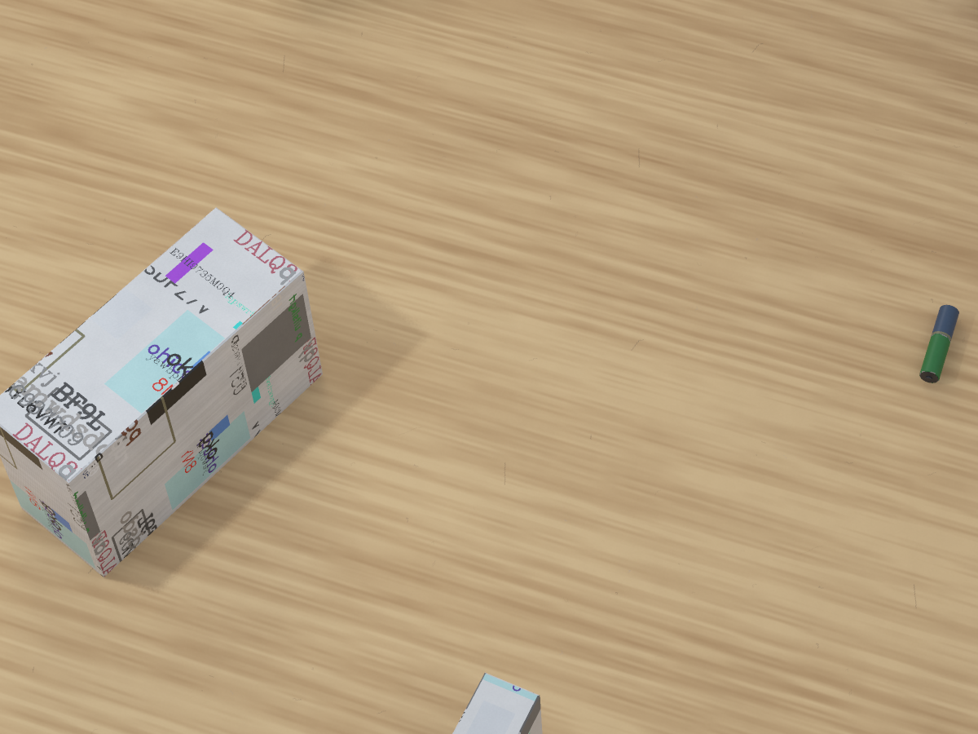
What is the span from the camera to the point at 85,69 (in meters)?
1.408

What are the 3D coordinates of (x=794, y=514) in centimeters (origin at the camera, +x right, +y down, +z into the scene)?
(15.3, 7.4, 122.8)

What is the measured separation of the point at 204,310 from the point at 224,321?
0.012 m

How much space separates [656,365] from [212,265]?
24.0 cm

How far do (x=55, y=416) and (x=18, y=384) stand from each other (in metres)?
0.027

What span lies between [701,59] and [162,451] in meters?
0.403

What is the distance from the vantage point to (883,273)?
1.306 metres

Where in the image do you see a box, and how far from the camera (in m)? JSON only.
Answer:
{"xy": [158, 390], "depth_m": 1.172}

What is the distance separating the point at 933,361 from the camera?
4.139ft

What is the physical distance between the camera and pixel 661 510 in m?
1.233

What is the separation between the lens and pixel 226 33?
141.9cm

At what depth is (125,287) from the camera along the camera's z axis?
1.206 m

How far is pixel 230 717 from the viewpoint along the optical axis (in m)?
1.181

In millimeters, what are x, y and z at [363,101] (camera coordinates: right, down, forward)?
(-71, -150, 1386)

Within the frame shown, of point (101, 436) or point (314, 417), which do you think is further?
point (314, 417)

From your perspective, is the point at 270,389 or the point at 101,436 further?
the point at 270,389

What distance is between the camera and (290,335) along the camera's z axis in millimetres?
1234

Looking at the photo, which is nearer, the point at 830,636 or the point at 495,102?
the point at 830,636
